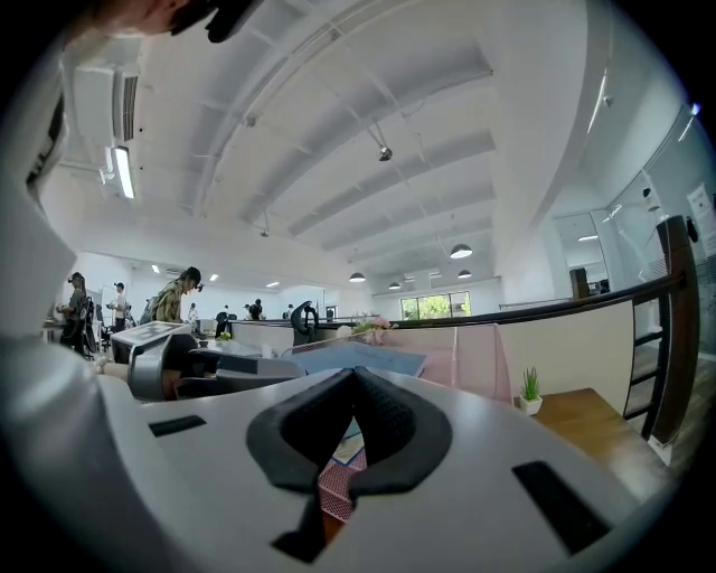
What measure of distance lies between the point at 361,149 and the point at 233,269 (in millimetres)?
4298

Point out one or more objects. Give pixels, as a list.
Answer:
- pink mesh desk organizer [481,365]
- blue notebook [358,357]

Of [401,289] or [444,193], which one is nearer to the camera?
[444,193]

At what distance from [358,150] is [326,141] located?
0.571 m

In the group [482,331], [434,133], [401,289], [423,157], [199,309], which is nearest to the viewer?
[482,331]

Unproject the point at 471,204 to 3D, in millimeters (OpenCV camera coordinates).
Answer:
(2778, -1874, 3344)

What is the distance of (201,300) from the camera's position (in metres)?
3.958

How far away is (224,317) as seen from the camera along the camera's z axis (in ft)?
6.716

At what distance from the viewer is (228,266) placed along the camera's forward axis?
395.1cm

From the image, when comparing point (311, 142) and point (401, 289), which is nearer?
point (311, 142)

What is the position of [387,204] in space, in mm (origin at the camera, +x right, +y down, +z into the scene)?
(810, -1940, 3904)

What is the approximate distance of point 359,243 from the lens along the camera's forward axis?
5397mm

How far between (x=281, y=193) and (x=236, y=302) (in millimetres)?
3522

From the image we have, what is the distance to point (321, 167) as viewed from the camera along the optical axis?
270.6cm

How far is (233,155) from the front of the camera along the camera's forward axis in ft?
6.486

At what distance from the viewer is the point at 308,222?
14.853 ft

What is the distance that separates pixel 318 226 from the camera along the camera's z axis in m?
4.747

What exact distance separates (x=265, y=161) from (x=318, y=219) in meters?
2.093
